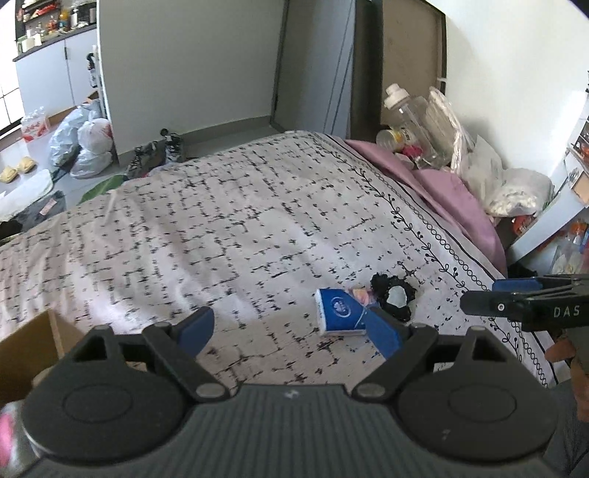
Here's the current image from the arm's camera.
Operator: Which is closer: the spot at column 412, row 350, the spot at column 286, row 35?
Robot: spot at column 412, row 350
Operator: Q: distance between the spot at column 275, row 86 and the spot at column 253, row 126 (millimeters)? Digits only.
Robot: 280
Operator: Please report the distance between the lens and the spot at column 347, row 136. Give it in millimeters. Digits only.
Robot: 629
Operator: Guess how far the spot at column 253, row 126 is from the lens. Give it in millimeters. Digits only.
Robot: 1506
